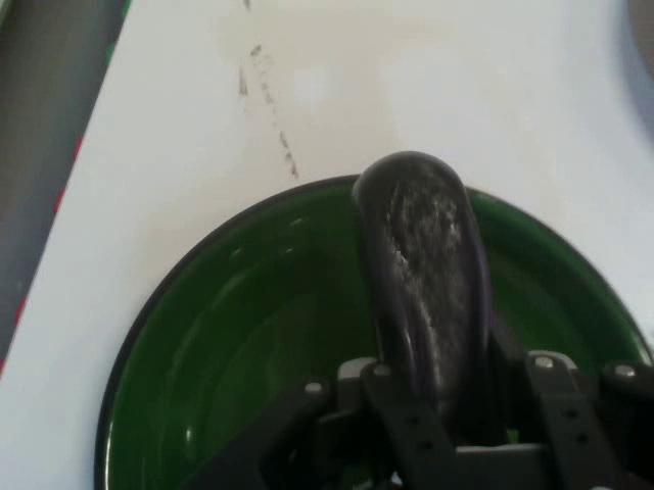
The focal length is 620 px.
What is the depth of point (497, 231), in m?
0.275
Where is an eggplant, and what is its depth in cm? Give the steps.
Location: (428, 275)
Edges: (404, 152), (453, 413)
Size in pixels = sqrt((453 - 404)**2 + (413 - 152)**2) = 266 px
Physical size ~ 7.6 cm
Depth = focal length * physical size / size in pixels = 620 * 7.6 / 266 = 17.7 cm
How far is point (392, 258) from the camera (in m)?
0.167
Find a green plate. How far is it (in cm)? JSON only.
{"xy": [234, 337], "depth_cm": 27.5}
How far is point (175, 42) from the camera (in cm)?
33.7
